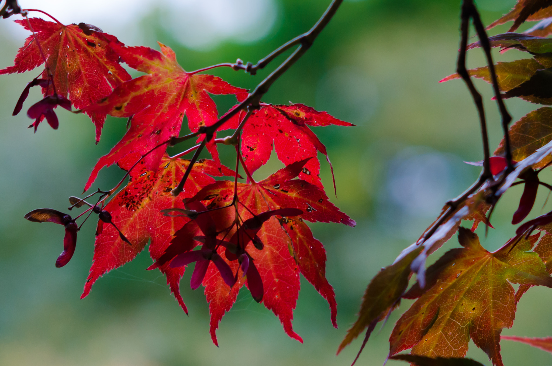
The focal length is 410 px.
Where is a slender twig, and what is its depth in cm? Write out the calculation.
Position in the image: (132, 167)
Edges: (89, 196), (171, 137)
Apparent size = √((171 - 89)² + (196 - 137)²) = 101 px
True size ≈ 3.1 cm
Depth = focal length × true size / apparent size = 410 × 3.1 / 101 = 12.6 cm
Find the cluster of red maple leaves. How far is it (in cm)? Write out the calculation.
Position in the image: (204, 202)
Edges: (16, 20), (334, 299)
Apparent size = √((334 - 16)² + (299 - 20)²) = 423 px
True size ≈ 13.8 cm
Depth = focal length × true size / apparent size = 410 × 13.8 / 423 = 13.4 cm
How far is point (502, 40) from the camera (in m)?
0.121
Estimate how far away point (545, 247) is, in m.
0.131
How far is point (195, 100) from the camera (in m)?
0.133
